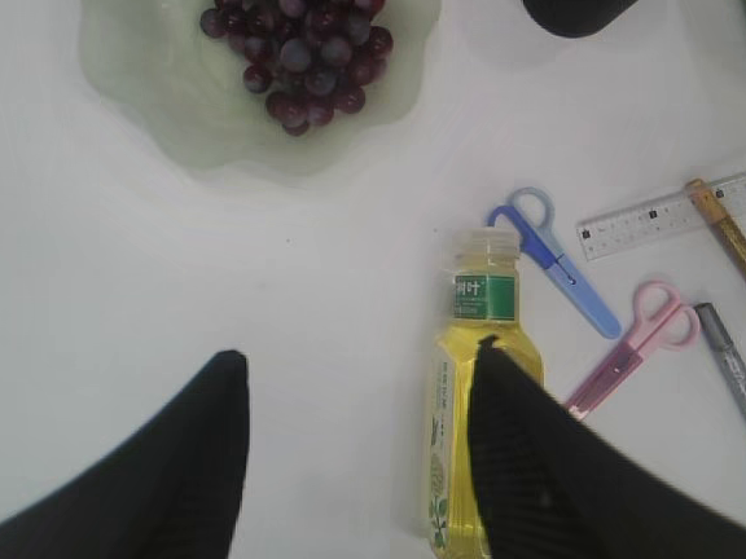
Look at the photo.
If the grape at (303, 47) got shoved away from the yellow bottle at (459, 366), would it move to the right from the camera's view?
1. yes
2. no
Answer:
2
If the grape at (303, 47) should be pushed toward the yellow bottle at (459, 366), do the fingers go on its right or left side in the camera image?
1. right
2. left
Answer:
2
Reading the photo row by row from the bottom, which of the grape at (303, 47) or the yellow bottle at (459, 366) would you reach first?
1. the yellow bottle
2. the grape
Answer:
1
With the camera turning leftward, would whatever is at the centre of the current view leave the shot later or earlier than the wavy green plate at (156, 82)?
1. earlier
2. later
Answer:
1
